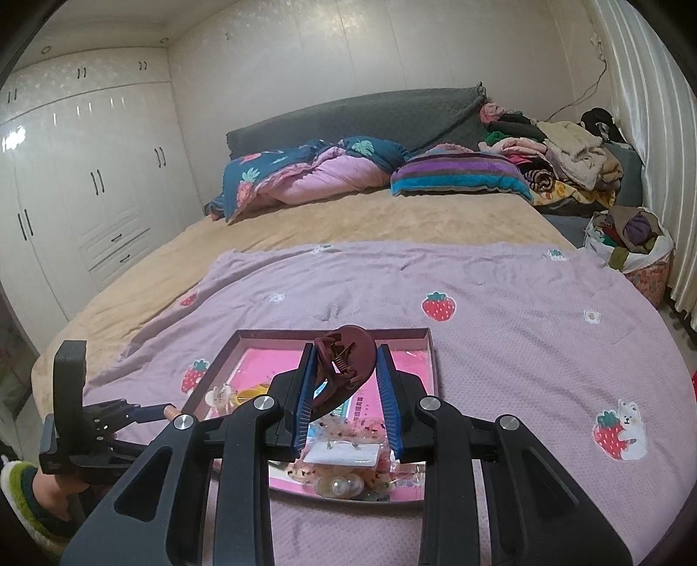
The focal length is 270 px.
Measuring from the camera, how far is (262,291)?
56.3 centimetres

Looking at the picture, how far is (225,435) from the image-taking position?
0.067 metres

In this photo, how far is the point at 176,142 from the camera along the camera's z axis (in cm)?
215.5

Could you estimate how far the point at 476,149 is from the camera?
157.5 cm

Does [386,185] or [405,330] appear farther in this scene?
[386,185]

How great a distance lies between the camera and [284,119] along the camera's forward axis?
186.9 cm

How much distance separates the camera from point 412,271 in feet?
1.762

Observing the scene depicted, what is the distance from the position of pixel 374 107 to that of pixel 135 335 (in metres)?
1.999

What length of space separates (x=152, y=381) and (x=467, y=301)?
1.907 feet

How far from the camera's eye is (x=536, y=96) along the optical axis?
1.269m

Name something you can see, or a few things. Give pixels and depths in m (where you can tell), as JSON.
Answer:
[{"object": "cloth basket", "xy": [632, 248]}, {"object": "curtain", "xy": [653, 131]}, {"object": "tray", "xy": [331, 334], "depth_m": 0.137}, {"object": "striped pillow", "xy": [458, 174], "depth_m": 0.976}]

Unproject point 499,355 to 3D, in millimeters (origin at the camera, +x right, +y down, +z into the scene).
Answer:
(205, 92, 307)

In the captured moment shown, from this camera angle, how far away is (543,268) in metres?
0.445

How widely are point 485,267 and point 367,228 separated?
0.413 m

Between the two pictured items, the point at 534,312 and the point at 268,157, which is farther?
the point at 268,157

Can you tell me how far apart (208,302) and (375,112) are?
5.923 ft

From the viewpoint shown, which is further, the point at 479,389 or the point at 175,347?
the point at 175,347

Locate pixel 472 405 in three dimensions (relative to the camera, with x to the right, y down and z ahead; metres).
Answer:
(0.145, 0.136, 0.259)
